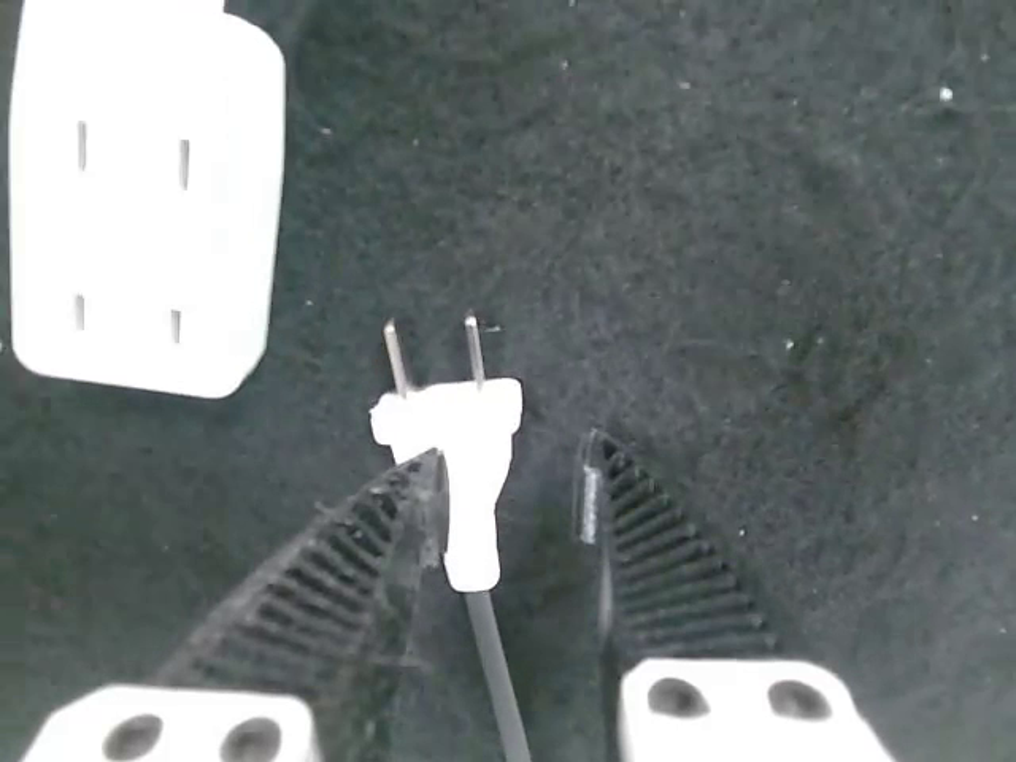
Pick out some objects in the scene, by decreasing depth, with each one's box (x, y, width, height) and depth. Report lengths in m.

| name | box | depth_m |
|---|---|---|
| white power plug | [371, 314, 151, 278] | 0.121 |
| white power plug | [10, 0, 276, 398] | 0.089 |
| white power strip | [618, 659, 274, 103] | 0.077 |
| white power strip | [22, 686, 299, 76] | 0.071 |

